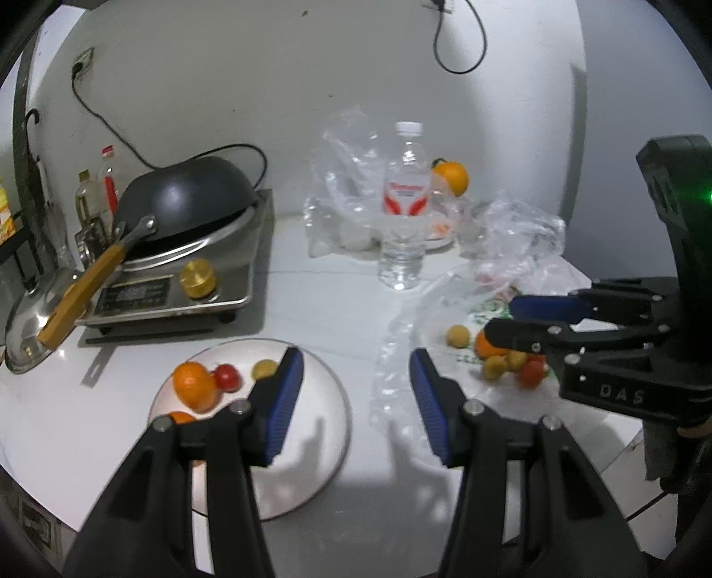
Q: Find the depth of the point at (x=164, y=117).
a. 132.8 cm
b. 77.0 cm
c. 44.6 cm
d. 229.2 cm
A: c
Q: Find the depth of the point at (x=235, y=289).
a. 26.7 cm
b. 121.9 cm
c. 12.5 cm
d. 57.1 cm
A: a
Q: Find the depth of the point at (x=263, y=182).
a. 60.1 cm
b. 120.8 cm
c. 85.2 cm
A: a
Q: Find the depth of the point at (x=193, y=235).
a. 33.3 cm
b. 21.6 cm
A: a
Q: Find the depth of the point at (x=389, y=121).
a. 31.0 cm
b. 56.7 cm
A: b
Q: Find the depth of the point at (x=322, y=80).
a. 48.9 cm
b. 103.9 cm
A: a
